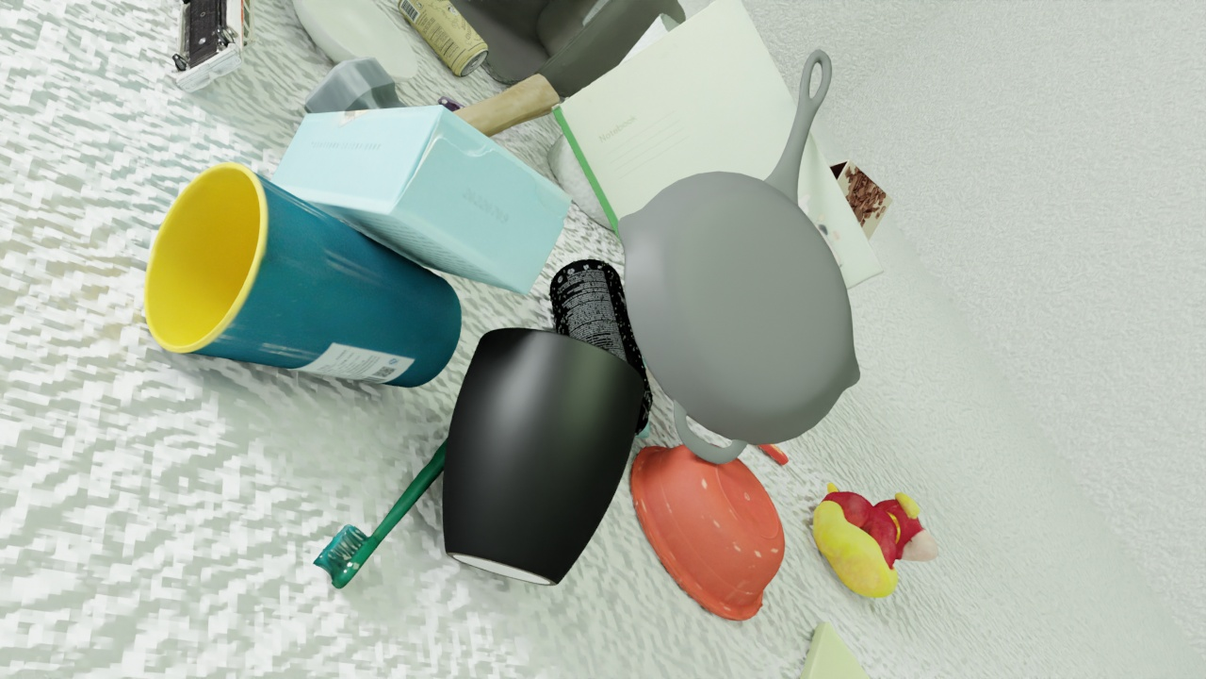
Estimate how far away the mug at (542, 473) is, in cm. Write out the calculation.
Endpoints: (570, 336), (492, 572)
Real size ~ 11.9 cm
Apparent size = sqrt((570 - 492)**2 + (572 - 336)**2) = 249 px
Focal length ~ 860 px
Distance = focal length * real size / apparent size = 860 * 11.9 / 249 = 41.1 cm
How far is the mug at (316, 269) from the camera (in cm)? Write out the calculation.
Endpoints: (148, 259), (461, 309)
Real size ~ 14.1 cm
Apparent size = sqrt((461 - 148)**2 + (309 - 259)**2) = 317 px
Distance = focal length * real size / apparent size = 860 * 14.1 / 317 = 38.3 cm
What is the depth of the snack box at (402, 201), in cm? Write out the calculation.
Endpoints: (304, 117), (550, 254)
Real size ~ 13.6 cm
Apparent size = sqrt((550 - 304)**2 + (254 - 117)**2) = 282 px
Distance = focal length * real size / apparent size = 860 * 13.6 / 282 = 41.5 cm
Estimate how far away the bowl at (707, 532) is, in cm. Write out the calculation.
Endpoints: (651, 446), (751, 617)
Real size ~ 13.1 cm
Apparent size = sqrt((751 - 651)**2 + (617 - 446)**2) = 198 px
Distance = focal length * real size / apparent size = 860 * 13.1 / 198 = 56.9 cm
